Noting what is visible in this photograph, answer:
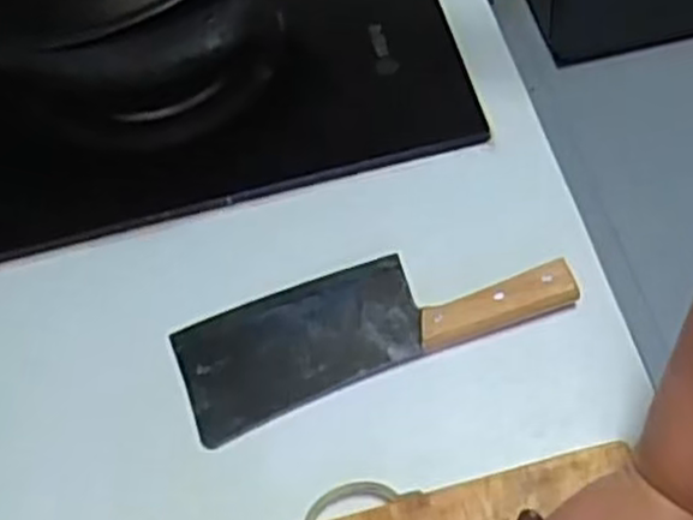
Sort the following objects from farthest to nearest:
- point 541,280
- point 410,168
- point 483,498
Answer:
point 410,168 → point 541,280 → point 483,498

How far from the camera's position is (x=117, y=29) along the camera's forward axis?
0.55m

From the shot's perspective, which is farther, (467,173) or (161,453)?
(467,173)

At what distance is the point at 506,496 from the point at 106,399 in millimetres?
280

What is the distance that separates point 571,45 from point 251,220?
3.640 feet

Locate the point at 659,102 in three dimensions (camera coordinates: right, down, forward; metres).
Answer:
(0.635, -0.319, 1.764)

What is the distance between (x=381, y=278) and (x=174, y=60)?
206 mm

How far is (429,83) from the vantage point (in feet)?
2.46

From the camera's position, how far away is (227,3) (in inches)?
22.63

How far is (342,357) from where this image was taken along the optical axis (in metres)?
0.62

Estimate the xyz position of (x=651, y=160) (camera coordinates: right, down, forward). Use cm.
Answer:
(63.2, -20.6, 181.2)

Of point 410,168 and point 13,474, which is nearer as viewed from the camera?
point 13,474

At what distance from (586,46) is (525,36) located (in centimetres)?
12.3

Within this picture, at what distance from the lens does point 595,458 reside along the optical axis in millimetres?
552

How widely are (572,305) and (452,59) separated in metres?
0.26

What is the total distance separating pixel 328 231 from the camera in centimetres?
68.1

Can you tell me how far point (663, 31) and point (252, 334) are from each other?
1355 mm

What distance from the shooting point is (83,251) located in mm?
699

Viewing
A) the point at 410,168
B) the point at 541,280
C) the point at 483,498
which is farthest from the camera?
the point at 410,168

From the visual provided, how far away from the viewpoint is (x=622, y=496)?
497 mm

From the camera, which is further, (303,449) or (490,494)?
(303,449)

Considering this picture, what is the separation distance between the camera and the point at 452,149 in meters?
0.71

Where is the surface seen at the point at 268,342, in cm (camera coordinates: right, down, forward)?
(-5.4, 5.7, 64.5)
